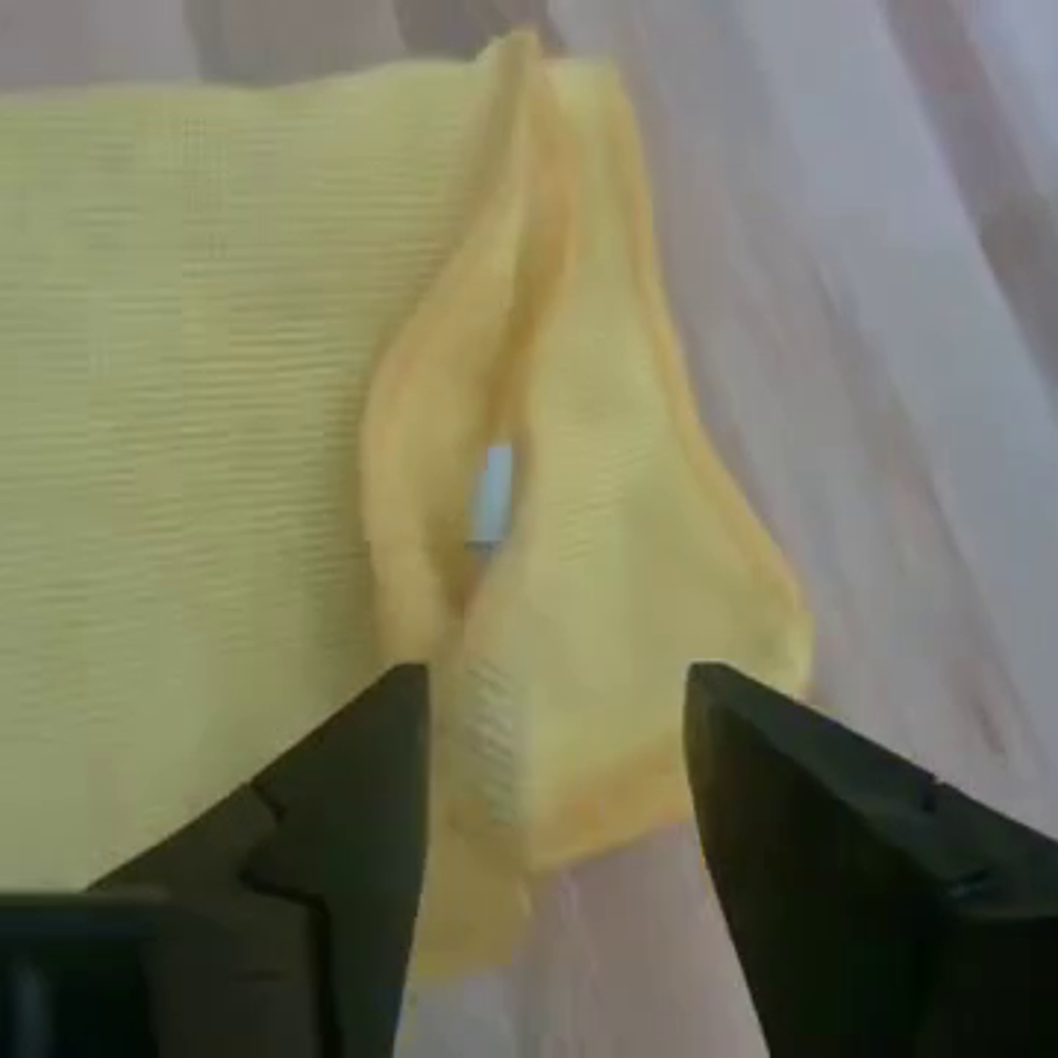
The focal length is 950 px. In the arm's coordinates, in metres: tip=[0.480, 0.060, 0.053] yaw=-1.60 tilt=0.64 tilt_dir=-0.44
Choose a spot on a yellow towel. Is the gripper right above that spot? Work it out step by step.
Yellow towel: pixel (107, 277)
Spot straight below the gripper: (478, 705)
Gap right in the image ≈ -0.059 m
Gap up in the image ≈ 0.075 m
Image right, in the arm's axes = (cos(yaw), sin(yaw)) = (cos(-1.60), sin(-1.60)) = (-0.029, -1.000)
Image up, in the arm's axes = (-sin(yaw), cos(yaw)) = (1.000, -0.029)
Move = gap right × image right + gap up × image up = -0.059 × (-0.029, -1.000) + 0.075 × (1.000, -0.029) = (0.077, 0.057) m
New position = tip + move = (0.480, 0.060) + (0.077, 0.057) = (0.557, 0.117) m
Length of the move = √(0.077² + 0.057²) = 0.096 m
Lined up (within 0.02 m)? 0.096 ≥ 0.02, so no
